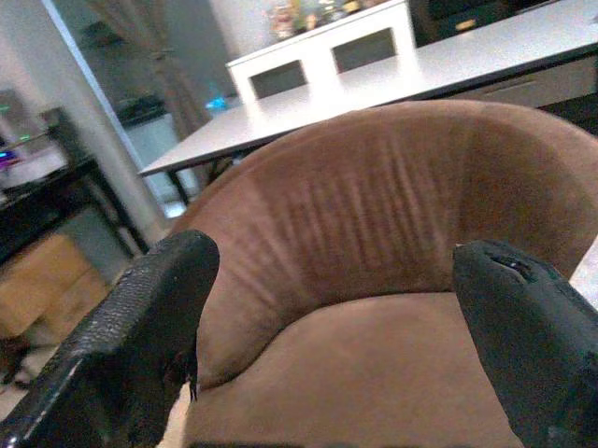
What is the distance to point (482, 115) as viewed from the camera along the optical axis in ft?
2.292

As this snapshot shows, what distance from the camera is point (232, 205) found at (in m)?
0.817

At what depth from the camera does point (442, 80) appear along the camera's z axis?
882 millimetres

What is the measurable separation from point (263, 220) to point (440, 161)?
375mm

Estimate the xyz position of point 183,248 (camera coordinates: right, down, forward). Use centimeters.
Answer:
(-2.8, 0.6, 8.9)

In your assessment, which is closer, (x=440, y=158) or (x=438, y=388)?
(x=438, y=388)

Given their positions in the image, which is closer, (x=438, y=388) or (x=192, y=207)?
(x=438, y=388)

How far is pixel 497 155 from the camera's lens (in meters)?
0.653

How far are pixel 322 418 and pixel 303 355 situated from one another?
16.2cm

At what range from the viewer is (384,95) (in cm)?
93.9

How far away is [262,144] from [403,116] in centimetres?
37.6

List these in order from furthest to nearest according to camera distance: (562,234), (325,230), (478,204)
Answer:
(325,230) → (478,204) → (562,234)

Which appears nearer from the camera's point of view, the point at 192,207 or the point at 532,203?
the point at 532,203

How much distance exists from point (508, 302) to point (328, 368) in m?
0.664

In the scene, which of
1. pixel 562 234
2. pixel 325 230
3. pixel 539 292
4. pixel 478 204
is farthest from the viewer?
pixel 325 230

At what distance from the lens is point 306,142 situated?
844 mm

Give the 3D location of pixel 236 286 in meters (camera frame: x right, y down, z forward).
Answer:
(-0.138, 0.127, 0.780)

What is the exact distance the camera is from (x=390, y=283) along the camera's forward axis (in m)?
0.825

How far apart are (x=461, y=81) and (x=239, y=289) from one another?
0.652 m

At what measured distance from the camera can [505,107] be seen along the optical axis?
2.298 feet

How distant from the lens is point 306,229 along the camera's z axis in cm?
82.3

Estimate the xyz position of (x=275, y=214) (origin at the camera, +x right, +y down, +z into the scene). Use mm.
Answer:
(-63, -21, 824)

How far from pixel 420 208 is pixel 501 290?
2.290ft
